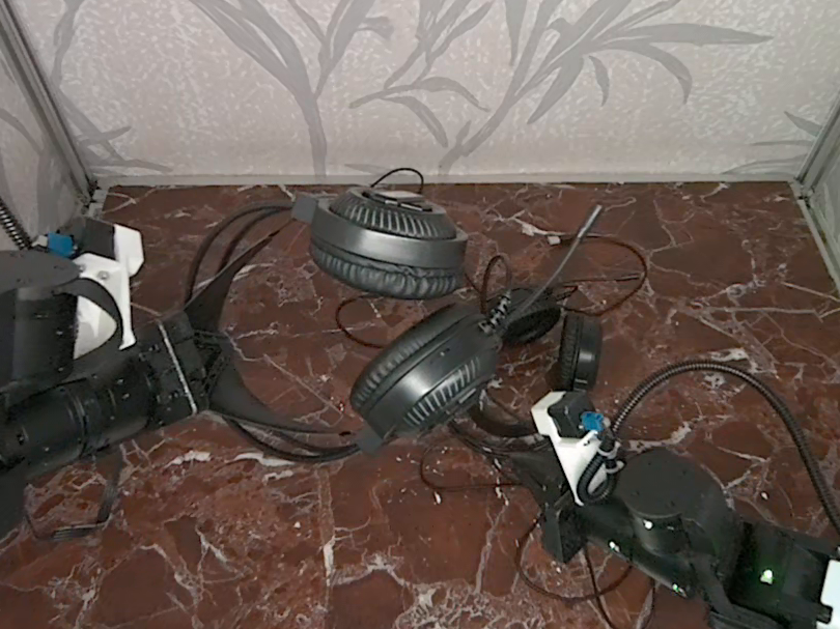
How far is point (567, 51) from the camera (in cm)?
110.2
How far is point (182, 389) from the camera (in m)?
0.47
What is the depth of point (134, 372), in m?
0.47
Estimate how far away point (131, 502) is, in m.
0.91
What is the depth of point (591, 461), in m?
0.64
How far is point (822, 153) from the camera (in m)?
1.22
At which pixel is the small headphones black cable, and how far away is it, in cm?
(554, 239), 116.0 cm
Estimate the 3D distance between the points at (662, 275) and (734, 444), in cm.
26.6
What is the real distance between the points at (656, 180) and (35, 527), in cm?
101.1
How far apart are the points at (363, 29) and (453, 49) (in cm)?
13.3
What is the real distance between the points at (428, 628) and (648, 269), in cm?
58.7
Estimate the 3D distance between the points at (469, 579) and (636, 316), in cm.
43.8
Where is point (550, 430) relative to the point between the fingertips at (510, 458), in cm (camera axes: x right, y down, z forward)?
2.1, -5.2, -10.1
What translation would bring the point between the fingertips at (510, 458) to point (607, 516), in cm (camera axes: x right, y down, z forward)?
6.8, 1.9, -11.0
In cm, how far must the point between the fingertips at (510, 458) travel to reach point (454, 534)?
17.7
